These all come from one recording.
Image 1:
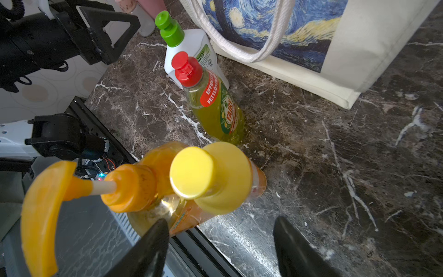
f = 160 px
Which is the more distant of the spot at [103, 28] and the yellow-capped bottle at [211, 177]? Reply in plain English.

Comparing the yellow-capped bottle at [211, 177] and the spot at [103, 28], the more distant object is the spot at [103, 28].

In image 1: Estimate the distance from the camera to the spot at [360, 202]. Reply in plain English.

The distance from the camera to the spot at [360, 202] is 0.242 meters.

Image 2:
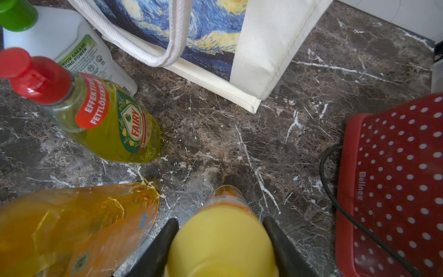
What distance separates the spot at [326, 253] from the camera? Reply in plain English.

The spot at [326, 253] appears at a camera distance of 0.273 meters.

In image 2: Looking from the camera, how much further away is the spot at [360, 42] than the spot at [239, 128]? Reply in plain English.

The distance from the camera to the spot at [360, 42] minus the distance to the spot at [239, 128] comes out to 0.070 meters.

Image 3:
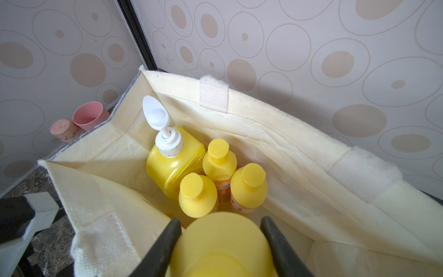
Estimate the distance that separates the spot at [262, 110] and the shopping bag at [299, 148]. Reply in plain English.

As the crow flies, the spot at [262, 110] to the shopping bag at [299, 148] is 0.057 meters.

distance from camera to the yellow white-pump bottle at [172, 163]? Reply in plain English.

In this image, the depth of the yellow white-pump bottle at [172, 163] is roughly 0.217 meters.

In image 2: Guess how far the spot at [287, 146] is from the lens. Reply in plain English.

The spot at [287, 146] has a depth from the camera of 0.310 meters.

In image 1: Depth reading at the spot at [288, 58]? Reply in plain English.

The spot at [288, 58] has a depth from the camera of 0.265 meters.

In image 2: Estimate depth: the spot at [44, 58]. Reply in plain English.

From the lens, the spot at [44, 58] is about 0.105 meters away.

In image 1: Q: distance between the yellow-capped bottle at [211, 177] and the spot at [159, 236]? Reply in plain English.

The 3D distance between the yellow-capped bottle at [211, 177] and the spot at [159, 236] comes to 0.040 meters.

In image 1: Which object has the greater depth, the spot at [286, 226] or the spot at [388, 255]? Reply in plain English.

Comparing the spot at [286, 226] with the spot at [388, 255], the object at greater depth is the spot at [388, 255].

